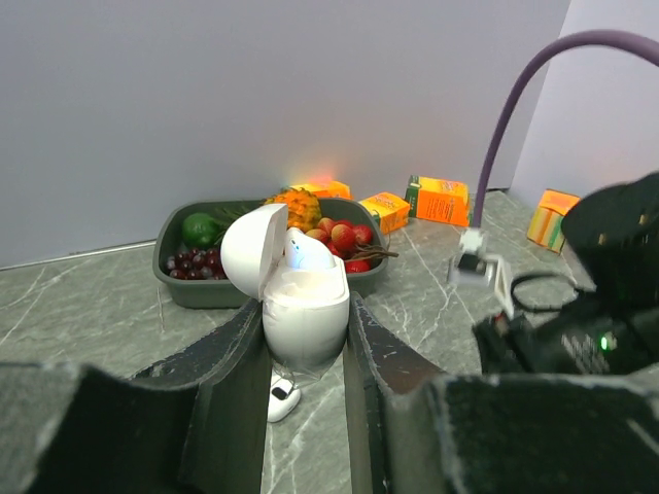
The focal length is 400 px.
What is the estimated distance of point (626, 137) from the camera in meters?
0.765

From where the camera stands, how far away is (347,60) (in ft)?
2.368

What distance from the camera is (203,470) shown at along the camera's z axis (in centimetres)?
6.6

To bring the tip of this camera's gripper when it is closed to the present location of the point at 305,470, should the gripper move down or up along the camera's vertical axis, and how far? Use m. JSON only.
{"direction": "down", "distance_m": 0.203}

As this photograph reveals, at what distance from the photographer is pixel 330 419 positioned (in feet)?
1.474

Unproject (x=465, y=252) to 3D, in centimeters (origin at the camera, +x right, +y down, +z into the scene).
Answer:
(11.4, 0.3, 33.2)

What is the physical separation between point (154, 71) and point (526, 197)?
866 millimetres

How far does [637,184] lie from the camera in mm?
239

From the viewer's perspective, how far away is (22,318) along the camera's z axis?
0.554 m

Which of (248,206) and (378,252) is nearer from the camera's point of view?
(378,252)

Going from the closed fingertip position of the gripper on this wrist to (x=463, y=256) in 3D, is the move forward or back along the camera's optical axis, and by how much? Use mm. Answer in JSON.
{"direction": "forward", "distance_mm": 182}

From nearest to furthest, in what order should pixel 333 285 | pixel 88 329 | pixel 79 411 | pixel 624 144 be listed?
pixel 79 411
pixel 333 285
pixel 88 329
pixel 624 144

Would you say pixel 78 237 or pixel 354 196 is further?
pixel 354 196

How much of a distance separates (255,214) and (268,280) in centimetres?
2.0

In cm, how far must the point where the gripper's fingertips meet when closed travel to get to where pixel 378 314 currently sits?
46.5

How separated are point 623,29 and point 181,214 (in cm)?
87.4

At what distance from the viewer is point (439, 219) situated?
0.850 metres

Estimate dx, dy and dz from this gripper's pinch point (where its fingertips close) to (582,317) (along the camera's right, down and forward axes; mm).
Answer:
(184, 30, 131)

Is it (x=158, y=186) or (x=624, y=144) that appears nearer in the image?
(x=158, y=186)

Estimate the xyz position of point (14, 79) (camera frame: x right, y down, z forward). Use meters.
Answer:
(-0.434, -0.236, 0.553)

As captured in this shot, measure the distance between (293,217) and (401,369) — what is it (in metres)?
0.610

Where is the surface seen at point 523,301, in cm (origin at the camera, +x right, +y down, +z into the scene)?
(31.5, 8.3, 64.6)

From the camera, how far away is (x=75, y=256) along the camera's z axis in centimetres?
68.2

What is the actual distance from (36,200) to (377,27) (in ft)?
2.111

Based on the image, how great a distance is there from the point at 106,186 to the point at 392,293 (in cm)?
51.1

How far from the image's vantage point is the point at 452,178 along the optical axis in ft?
3.186

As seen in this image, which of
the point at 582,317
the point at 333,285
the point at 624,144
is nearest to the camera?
the point at 333,285
